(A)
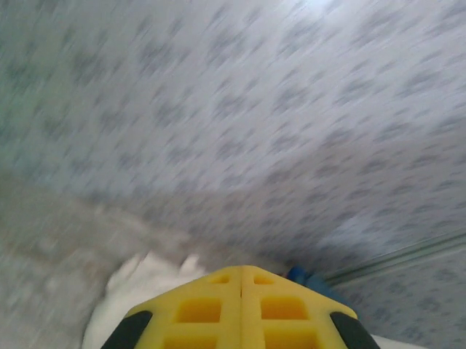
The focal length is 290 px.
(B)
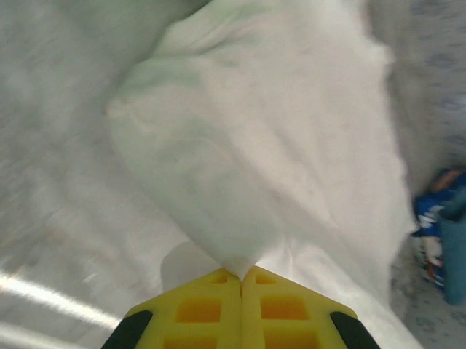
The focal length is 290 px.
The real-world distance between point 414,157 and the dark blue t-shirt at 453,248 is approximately 214 mm.
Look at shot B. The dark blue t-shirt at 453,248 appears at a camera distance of 618 mm.
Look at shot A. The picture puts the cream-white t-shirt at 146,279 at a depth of 573 mm.
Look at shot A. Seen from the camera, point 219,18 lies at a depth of 311 mm.
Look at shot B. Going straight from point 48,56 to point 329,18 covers 345 mm.
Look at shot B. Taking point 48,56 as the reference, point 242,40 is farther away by 93 mm.
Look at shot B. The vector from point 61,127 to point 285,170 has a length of 257 mm.
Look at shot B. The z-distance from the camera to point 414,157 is 638 mm.
